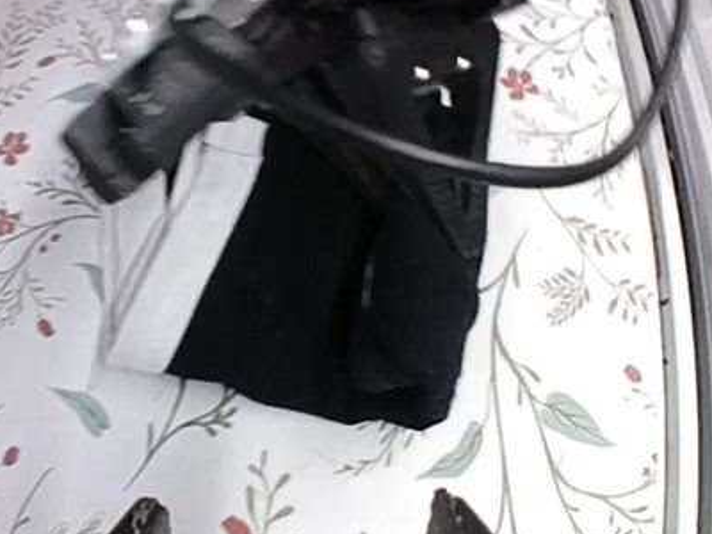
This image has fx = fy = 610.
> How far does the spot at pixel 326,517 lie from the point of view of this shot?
19.1 cm
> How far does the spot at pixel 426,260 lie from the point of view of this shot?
18.4 cm
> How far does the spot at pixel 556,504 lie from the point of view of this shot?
19.9 cm
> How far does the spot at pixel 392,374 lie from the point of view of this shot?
17.7 cm
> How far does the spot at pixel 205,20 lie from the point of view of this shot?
13.8 cm
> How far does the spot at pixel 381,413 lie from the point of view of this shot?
20.1 cm
